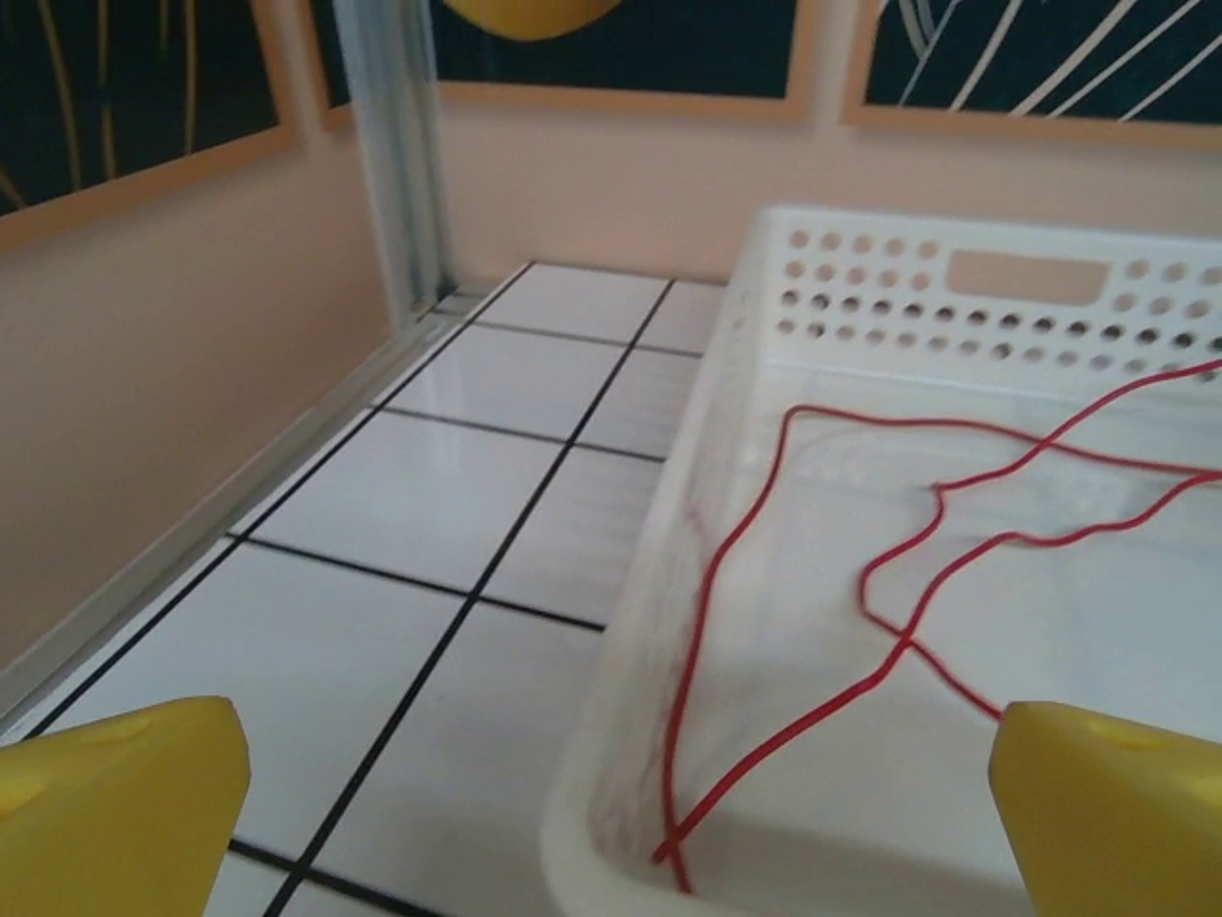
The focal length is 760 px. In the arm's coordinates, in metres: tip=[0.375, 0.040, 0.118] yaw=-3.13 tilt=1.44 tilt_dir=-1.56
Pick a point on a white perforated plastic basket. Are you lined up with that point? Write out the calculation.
White perforated plastic basket: pixel (881, 314)
Where the gripper would land if lowered straight down: (615, 867)
Error right in the image ≈ 0.131 m
Error up in the image ≈ 0.286 m
Image right, in the arm's axes = (cos(yaw), sin(yaw)) = (cos(-3.13), sin(-3.13)) = (-1.000, -0.012)
Image up, in the arm's axes = (-sin(yaw), cos(yaw)) = (0.012, -1.000)
Move = error right × image right + error up × image up = 0.131 × (-1.000, -0.012) + 0.286 × (0.012, -1.000) = (-0.128, -0.288) m
New position = tip + move = (0.375, 0.040) + (-0.128, -0.288) = (0.247, -0.248) m
Distance to move = √((-0.128)² + (-0.288)²) = 0.315 m
Lined up (within 0.02 m)? 0.315 ≥ 0.02, so no
